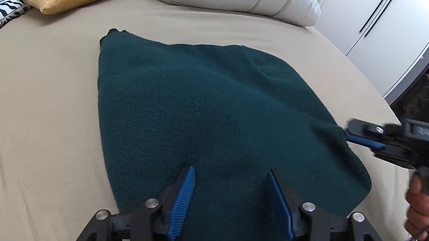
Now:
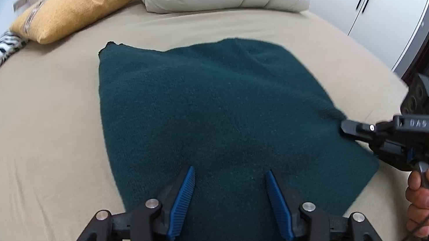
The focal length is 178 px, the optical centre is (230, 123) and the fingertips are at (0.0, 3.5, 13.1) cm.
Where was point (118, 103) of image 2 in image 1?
[121, 100]
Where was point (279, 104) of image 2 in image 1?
[280, 123]
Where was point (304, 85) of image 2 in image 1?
[305, 103]
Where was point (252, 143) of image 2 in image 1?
[252, 158]
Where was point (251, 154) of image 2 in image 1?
[250, 168]
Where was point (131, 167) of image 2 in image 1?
[132, 171]
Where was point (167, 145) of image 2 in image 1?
[171, 152]
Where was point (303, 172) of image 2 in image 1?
[300, 186]
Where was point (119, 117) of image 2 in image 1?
[121, 115]
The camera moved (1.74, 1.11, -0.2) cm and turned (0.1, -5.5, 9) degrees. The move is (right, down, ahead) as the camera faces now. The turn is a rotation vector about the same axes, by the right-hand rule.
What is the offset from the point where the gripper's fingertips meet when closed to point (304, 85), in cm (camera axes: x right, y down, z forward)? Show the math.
Same point in image 1: (305, 103)
Lens distortion: too large to triangulate
Depth ≈ 23.2 cm
Right of the camera ≈ 10.6 cm
Down from the camera ≈ -5.3 cm
Offset = (right, down, depth) − fingertips = (10.6, -5.3, 23.2) − (0.0, 3.5, 13.1) = (10.6, -8.8, 10.1) cm
Would closing now pinch that exact spot? no
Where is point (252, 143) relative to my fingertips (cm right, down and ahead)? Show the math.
Same point in image 1: (252, 158)
Lens distortion: small
With the camera's turn undone = (252, 158) rotated by (-0.1, 5.5, -9) degrees = (275, 154)
Disparity in x = 275 − 252 = 23 px
Pixels from centre = 275 − 230 = 45 px
Depth = (focal length × move right − pixels from centre × move ahead) / disparity = (178 × 1.74 − 45 × (-0.2)) / 23 = (309.72 − (-9)) / 23 = 318.72 / 23 = 13.9 cm
Right of the camera = (x − centre x) × depth / focal length = (252 − 230) × 13.9 / 178 = 1.7 cm
Down from the camera = (y − centre y) × depth / focal length = (143 − 123) × 13.9 / 178 = 1.6 cm
Offset = (right, down, depth) − fingertips = (1.7, 1.6, 13.9) − (0.0, 3.5, 13.1) = (1.7, -1.9, 0.8) cm
Would closing now pinch that exact spot? maybe
